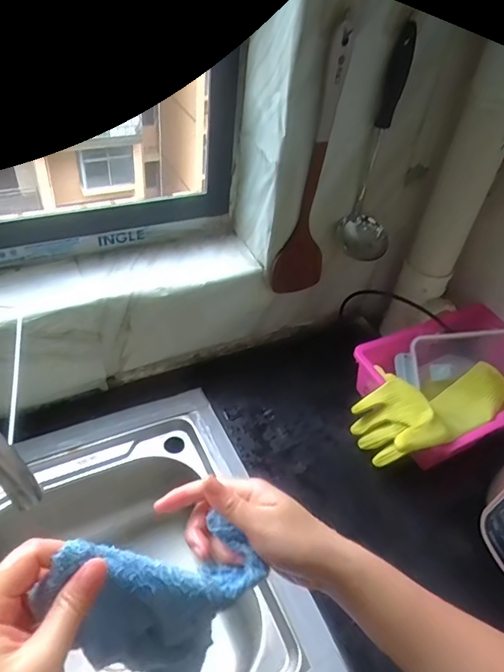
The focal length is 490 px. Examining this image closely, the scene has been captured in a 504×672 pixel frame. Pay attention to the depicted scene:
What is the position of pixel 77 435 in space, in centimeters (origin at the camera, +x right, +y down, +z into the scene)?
(-26.1, 14.9, 73.4)

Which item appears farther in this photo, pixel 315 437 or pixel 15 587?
pixel 315 437

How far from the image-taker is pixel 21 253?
0.696m

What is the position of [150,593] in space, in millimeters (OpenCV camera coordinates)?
(-64, 162, 309)

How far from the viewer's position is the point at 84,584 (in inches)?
11.02

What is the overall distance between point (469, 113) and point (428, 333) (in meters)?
0.324

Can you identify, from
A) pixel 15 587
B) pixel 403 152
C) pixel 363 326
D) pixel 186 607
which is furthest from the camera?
pixel 363 326

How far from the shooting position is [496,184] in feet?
2.790

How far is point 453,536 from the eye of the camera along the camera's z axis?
658 mm

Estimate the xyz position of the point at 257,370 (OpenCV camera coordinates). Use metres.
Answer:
(0.010, 0.063, 0.891)

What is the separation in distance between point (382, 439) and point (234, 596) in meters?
0.401

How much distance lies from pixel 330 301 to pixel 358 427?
23.3 cm

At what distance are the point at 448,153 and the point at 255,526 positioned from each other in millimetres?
578

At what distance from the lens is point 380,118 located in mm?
647

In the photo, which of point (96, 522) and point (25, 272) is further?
point (96, 522)

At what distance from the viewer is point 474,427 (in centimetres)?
69.2

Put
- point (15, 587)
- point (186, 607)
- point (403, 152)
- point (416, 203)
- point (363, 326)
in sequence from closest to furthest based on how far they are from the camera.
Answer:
point (15, 587)
point (186, 607)
point (403, 152)
point (416, 203)
point (363, 326)

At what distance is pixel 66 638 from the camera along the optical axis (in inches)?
10.38

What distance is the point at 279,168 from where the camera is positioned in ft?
2.120

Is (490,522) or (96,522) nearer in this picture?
(490,522)

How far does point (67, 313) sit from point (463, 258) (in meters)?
0.879

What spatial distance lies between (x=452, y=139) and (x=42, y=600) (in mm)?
694

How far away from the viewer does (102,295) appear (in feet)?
2.194
